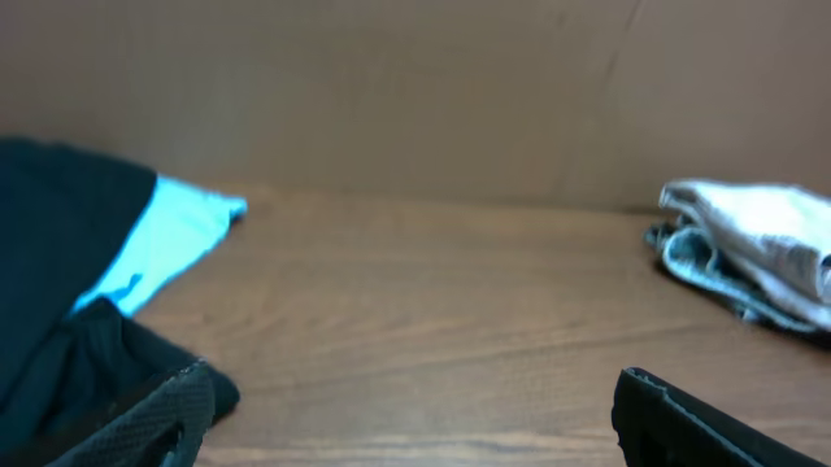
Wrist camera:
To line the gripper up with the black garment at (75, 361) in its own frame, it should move 23.3 cm left and 13.1 cm down.
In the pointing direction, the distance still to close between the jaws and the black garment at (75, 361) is 14.7 cm.
